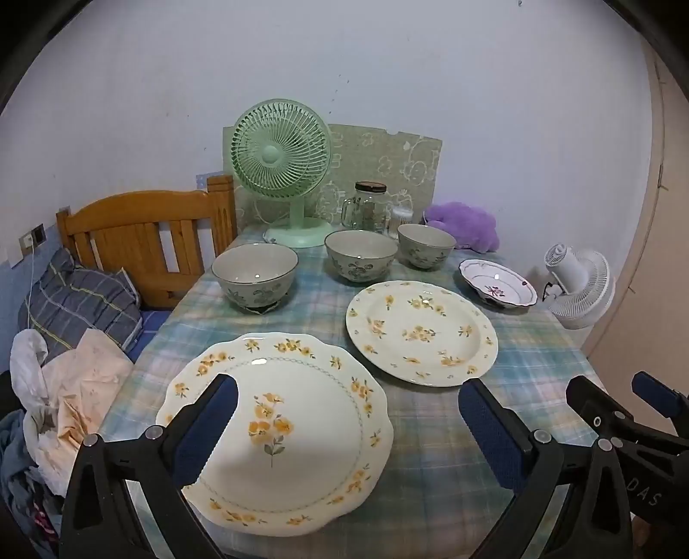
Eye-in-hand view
Compute the depth of the surface at (292, 223) in camera coordinates.
0.609m or so.
Which is closer to where the photo was taken from, the surface at (285, 136) or the surface at (207, 227)?
The surface at (285, 136) sits closer.
Given 0.55m, is the surface at (501, 316) nearer the camera than that?
yes
Find which of the surface at (277, 382) and the surface at (563, 351) lies farther from the camera.
Looks like the surface at (563, 351).
does the surface at (476, 108) exceed 0.3m in distance from the camera
yes
